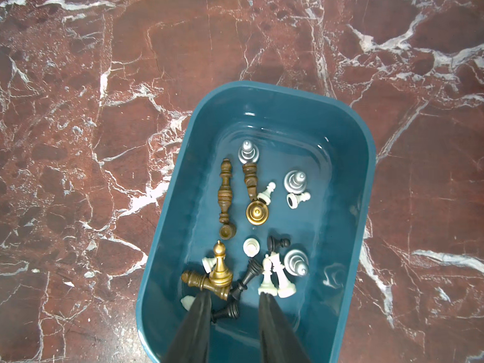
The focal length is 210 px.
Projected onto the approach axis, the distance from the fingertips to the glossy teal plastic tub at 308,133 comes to 177 millimetres.
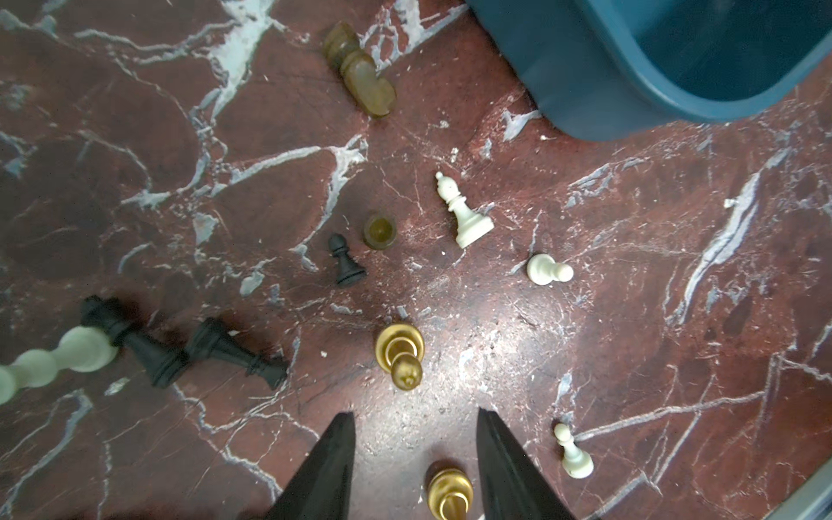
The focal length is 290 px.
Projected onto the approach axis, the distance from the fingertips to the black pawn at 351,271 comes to 55 millimetres.
